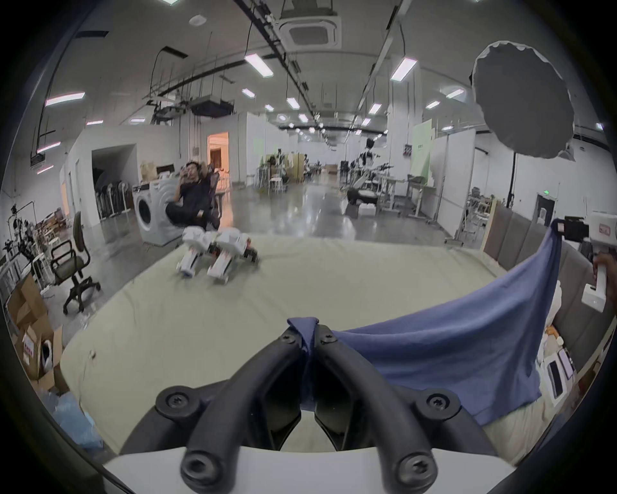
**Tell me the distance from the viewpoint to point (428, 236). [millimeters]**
2453 millimeters

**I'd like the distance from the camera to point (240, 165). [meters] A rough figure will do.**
5.97 meters

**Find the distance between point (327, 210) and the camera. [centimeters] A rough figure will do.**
366 centimeters

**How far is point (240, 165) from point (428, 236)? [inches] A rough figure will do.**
248 inches

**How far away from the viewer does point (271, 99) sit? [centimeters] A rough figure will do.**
540 centimeters

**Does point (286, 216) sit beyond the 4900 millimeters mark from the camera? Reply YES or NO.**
NO

